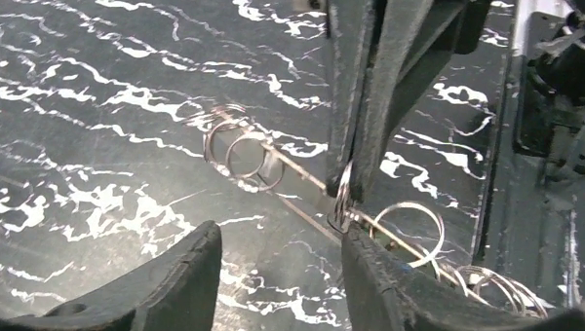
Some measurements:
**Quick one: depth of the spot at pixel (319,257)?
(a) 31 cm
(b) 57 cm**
(a) 31 cm

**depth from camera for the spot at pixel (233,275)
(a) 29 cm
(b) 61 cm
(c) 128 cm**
(a) 29 cm

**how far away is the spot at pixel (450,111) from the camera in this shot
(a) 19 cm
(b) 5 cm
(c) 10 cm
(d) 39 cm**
(d) 39 cm

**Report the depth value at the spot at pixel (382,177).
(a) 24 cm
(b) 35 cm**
(b) 35 cm

